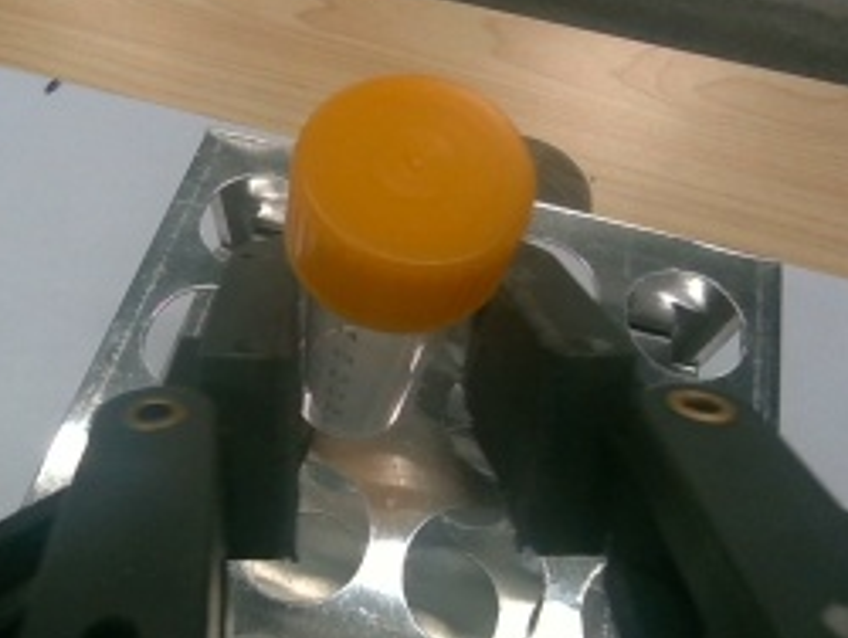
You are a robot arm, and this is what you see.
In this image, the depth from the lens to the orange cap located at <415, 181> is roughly 5.6 centimeters.
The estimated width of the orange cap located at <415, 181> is 1.8 centimeters.
